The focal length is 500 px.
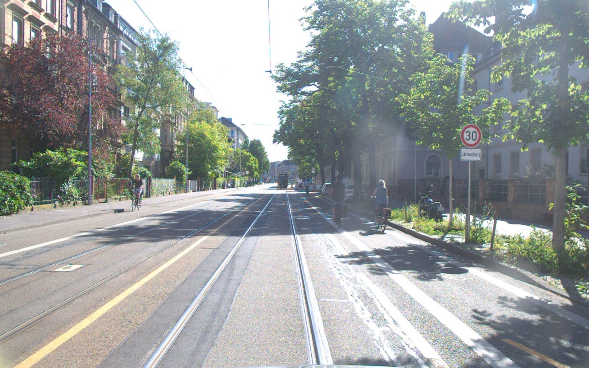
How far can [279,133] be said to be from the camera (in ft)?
211

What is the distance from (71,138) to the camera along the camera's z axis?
26.7 metres

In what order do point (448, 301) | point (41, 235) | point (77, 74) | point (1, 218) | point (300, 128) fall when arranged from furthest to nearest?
1. point (300, 128)
2. point (77, 74)
3. point (1, 218)
4. point (41, 235)
5. point (448, 301)

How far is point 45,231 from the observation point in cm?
1467

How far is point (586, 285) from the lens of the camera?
7.63 m

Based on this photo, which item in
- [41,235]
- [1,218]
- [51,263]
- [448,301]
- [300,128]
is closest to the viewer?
[448,301]

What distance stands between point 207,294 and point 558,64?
7.78 m

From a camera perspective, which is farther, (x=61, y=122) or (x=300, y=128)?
(x=300, y=128)

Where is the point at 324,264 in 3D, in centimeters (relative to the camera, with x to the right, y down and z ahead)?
(48, 151, 939)

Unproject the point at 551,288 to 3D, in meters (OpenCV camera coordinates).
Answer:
(3.99, 1.62, 7.84)

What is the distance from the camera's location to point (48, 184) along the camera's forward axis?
22652mm

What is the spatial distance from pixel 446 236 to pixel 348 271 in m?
6.38

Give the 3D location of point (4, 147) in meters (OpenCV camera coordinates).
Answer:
(-17.56, -1.92, 29.47)

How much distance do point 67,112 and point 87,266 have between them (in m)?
19.7

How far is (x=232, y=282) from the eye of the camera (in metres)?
7.53

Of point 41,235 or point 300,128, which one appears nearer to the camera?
point 41,235

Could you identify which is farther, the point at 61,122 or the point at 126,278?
the point at 61,122

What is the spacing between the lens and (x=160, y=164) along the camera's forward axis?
66.9 metres

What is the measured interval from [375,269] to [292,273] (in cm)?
160

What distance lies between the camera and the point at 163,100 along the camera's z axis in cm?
4310

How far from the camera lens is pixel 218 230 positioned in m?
15.4

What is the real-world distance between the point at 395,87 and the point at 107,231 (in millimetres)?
20207

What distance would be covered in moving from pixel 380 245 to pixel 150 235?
6366 millimetres
